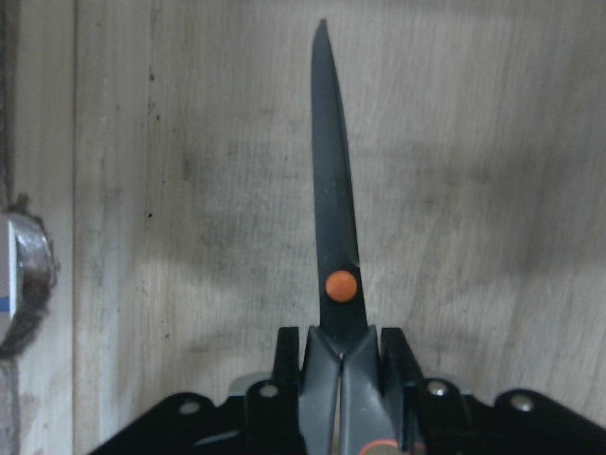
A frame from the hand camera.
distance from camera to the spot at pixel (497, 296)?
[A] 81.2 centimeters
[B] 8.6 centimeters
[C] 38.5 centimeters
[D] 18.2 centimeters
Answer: D
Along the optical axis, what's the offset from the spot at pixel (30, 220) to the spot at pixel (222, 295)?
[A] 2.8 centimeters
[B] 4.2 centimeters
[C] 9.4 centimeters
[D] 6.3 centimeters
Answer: D
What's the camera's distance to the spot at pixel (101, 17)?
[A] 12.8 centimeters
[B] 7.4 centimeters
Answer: A
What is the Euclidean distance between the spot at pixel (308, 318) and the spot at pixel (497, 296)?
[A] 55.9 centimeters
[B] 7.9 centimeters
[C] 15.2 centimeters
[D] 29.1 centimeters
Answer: B
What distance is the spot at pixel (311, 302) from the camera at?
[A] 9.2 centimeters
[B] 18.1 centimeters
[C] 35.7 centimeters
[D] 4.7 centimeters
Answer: B
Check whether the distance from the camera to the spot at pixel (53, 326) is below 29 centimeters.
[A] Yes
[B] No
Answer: A
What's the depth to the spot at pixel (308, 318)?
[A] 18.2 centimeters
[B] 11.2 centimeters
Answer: A
